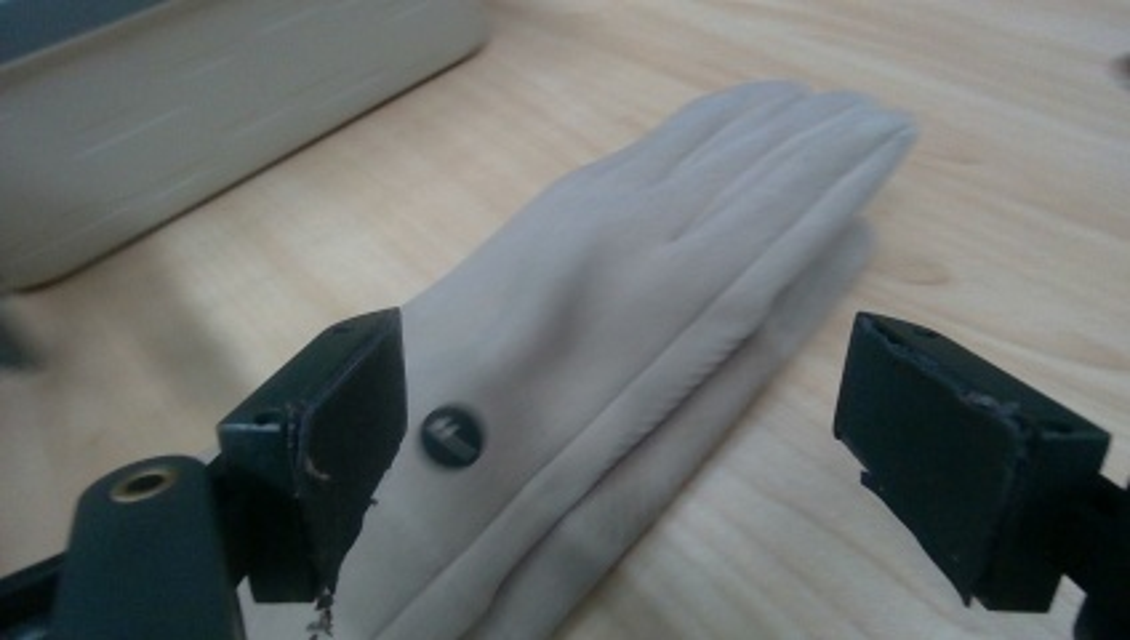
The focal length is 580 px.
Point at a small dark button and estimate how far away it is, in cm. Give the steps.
Pixel: (451, 436)
Opposite edges: (422, 437), (481, 437)
Size in pixels = 481 - 422 = 59 px
True size ≈ 1.3 cm
Depth = focal length · true size / size in pixels = 580 · 1.3 / 59 = 12.8 cm
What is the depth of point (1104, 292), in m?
0.18
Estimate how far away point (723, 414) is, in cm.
15.9
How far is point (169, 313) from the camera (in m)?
0.20
